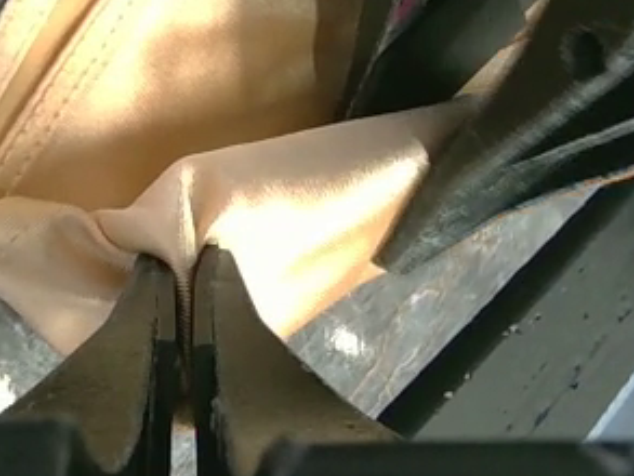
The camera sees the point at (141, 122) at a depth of 6.6 inches.
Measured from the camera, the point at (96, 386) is 3.4 inches away.
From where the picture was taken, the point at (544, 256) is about 13.9 inches away.
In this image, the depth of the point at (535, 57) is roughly 6.0 inches.
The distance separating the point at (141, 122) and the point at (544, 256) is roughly 8.9 inches.
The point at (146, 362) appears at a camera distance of 3.7 inches.
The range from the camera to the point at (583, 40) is 5.7 inches.
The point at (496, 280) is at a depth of 12.6 inches.
